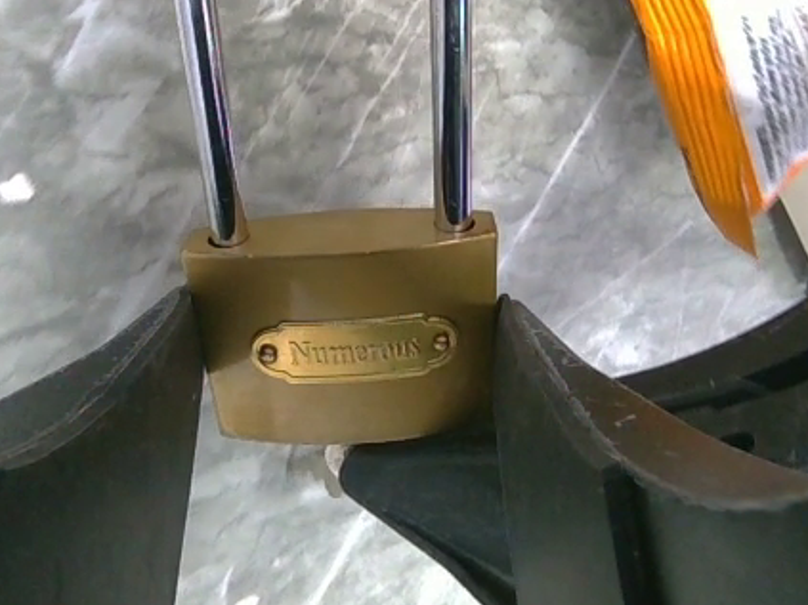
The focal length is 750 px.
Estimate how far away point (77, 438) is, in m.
0.081
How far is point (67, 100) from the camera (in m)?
0.154
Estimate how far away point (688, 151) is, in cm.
20.5
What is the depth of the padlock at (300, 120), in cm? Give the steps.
True size ~ 4.5 cm
Edge pixels: (196, 125), (470, 114)
Size in the image = sqrt((470 - 196)**2 + (125 - 114)**2) = 274 px
Depth = focal length * true size / size in the image = 750 * 4.5 / 274 = 12.3 cm
